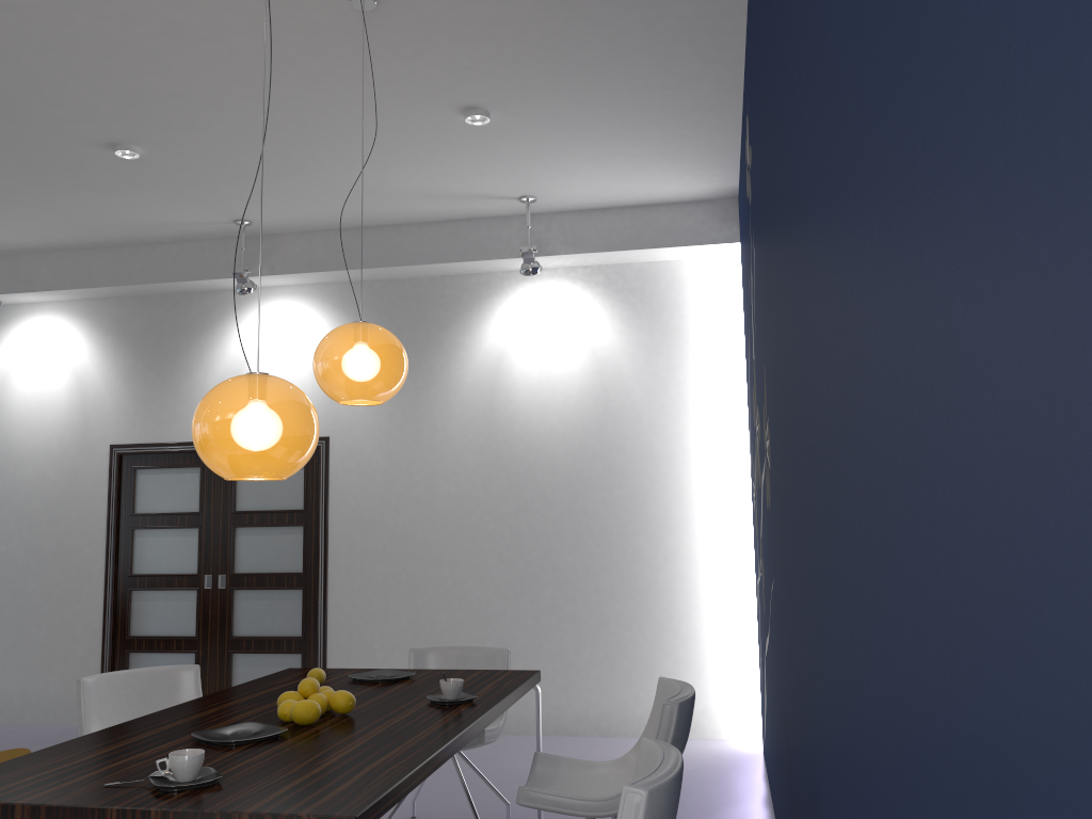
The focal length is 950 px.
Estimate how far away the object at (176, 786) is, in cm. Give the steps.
Opposite edges: (151, 783), (222, 776)
Actual size ~ 17.0 cm
Apparent size = sqrt((222 - 151)**2 + (783 - 776)**2) = 71 px
Distance from the camera = focal length * actual size / apparent size = 950 * 17.0 / 71 = 227.5 cm
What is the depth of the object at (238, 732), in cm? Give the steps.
Opposite edges: (201, 741), (285, 727)
Actual size ~ 24.7 cm
Apparent size = sqrt((285 - 201)**2 + (741 - 727)**2) = 85 px
Distance from the camera = focal length * actual size / apparent size = 950 * 24.7 / 85 = 276.1 cm
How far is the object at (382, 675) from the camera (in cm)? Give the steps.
Opposite edges: (349, 675), (414, 675)
Actual size ~ 26.2 cm
Apparent size = 414 - 349 = 65 px
Distance from the camera = focal length * actual size / apparent size = 950 * 26.2 / 65 = 382.9 cm
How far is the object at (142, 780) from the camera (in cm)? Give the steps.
Opposite edges: (104, 786), (170, 773)
Actual size ~ 16.2 cm
Apparent size = sqrt((170 - 104)**2 + (786 - 773)**2) = 67 px
Distance from the camera = focal length * actual size / apparent size = 950 * 16.2 / 67 = 229.7 cm
